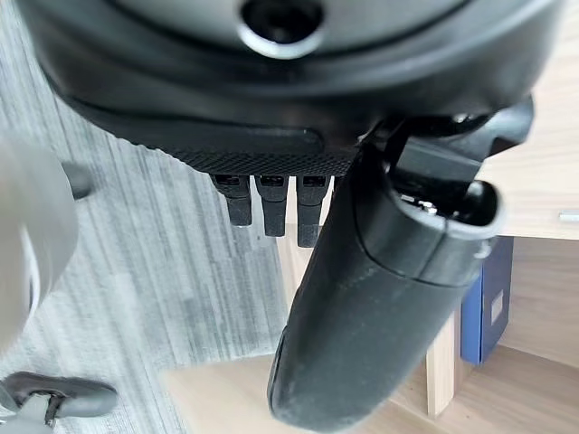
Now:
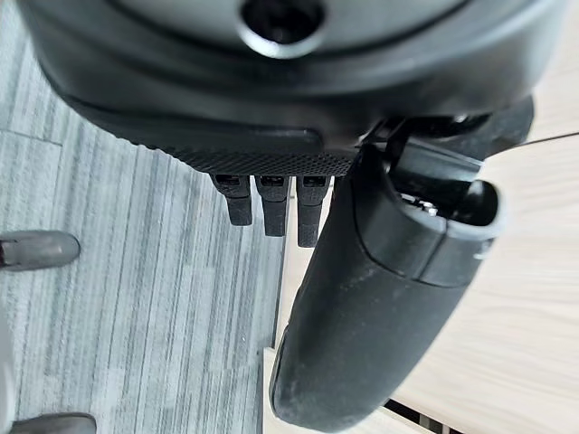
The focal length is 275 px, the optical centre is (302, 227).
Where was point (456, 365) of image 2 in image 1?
hidden
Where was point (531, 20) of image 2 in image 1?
on the gripper
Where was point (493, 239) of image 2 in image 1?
on the gripper
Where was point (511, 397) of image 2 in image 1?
[528, 179]
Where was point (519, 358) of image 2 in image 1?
[539, 129]
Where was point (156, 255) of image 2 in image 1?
[110, 146]
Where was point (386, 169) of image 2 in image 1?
on the gripper
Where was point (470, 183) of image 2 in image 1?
on the gripper
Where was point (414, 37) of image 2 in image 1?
on the gripper
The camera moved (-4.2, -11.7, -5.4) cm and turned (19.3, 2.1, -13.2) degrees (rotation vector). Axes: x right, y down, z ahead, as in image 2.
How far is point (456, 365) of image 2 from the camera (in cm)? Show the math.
In image 1: hidden, so can't triangulate
Estimated depth ≈ 42.0 cm
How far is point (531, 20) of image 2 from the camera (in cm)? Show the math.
In image 1: it moves with the camera, so can't triangulate
Estimated depth ≈ 3.5 cm
